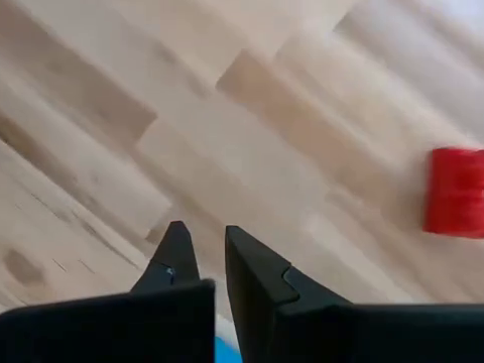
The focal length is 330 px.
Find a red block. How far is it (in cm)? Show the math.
Pixel: (469, 171)
Edges: (463, 236), (471, 150)
Size in pixels = sqrt((471 - 463)^2 + (236 - 150)^2) = 86 px
True size ≈ 5.8 cm
Distance = focal length * true size / size in pixels = 330 * 5.8 / 86 = 22.3 cm
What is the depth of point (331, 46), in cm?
24.9
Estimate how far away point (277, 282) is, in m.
0.068
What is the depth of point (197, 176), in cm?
24.6
